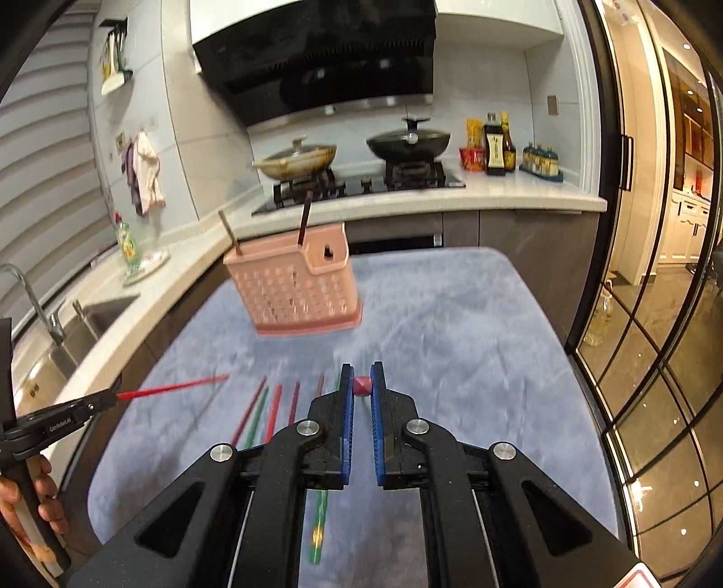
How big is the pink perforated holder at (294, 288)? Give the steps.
Actual span ≈ 16.2 cm
Opposite edges: (282, 234), (304, 333)
Span in pixels = √((304 - 282)² + (333 - 234)²) = 101 px
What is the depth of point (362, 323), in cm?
43.4
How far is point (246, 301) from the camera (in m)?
0.421
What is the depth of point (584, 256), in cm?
81.2
